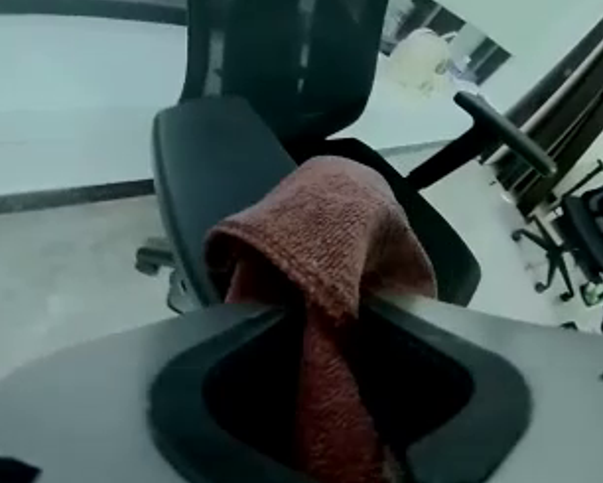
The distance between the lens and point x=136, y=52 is 526 millimeters.
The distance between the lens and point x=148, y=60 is 535 millimeters.
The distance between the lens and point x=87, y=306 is 694 millimeters.
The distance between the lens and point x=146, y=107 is 523 millimeters.
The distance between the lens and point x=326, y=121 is 634 millimeters.
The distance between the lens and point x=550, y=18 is 1071 millimeters.
